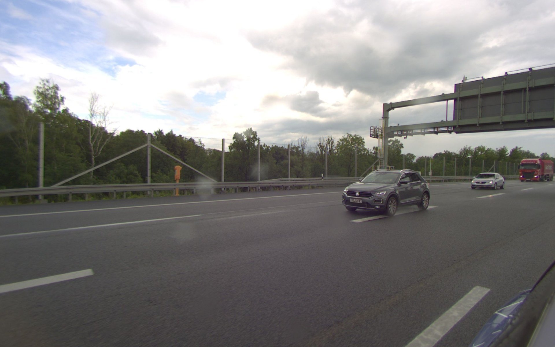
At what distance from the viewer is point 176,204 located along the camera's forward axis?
40.3 ft

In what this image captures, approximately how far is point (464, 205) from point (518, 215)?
283cm

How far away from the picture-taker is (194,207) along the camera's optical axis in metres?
11.3

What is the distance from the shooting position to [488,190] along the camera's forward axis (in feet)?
72.3

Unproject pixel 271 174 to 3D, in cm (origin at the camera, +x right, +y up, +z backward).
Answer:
(-49, -96, -7068)

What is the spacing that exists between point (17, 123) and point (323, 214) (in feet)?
145

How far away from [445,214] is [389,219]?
2.56 meters

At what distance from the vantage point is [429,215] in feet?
31.4

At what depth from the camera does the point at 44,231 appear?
21.9 feet

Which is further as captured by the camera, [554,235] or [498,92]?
[498,92]

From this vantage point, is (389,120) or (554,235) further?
(389,120)

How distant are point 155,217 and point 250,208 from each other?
11.4 feet

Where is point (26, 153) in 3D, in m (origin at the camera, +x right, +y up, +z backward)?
(-31.19, 2.03, -36.20)

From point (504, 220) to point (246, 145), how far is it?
55.0 meters

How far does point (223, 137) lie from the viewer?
2455cm

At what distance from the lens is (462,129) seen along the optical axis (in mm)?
32376

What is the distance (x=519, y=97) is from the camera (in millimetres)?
28642

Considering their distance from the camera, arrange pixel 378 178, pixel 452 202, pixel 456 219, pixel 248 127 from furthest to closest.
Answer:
1. pixel 248 127
2. pixel 452 202
3. pixel 378 178
4. pixel 456 219

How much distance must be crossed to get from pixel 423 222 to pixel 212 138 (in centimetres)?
1858

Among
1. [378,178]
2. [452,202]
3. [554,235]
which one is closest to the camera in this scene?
[554,235]

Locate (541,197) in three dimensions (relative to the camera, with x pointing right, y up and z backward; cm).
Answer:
(1516, -148, -1623)

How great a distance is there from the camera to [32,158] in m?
37.1

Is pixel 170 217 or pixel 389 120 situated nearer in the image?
pixel 170 217
